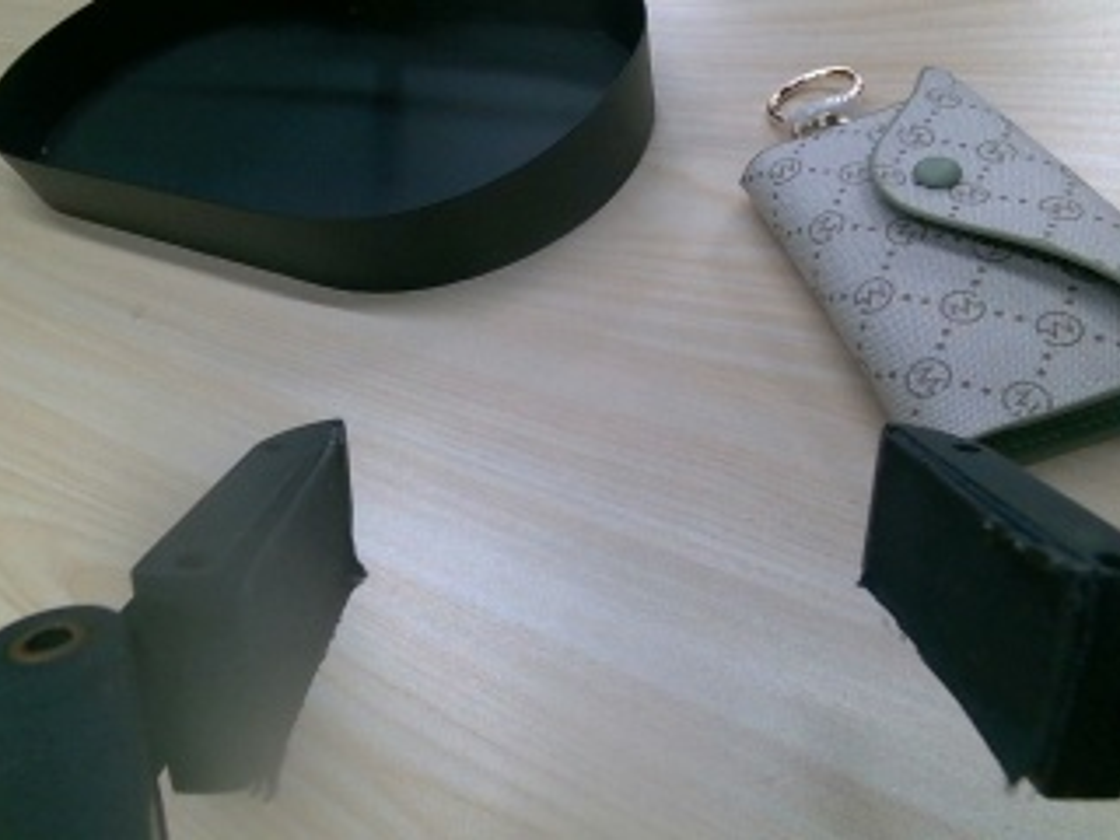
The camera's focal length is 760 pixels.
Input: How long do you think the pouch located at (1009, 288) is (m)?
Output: 0.10 meters
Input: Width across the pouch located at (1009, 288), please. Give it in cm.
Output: 7 centimeters
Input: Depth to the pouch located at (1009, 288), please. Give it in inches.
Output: 6 inches
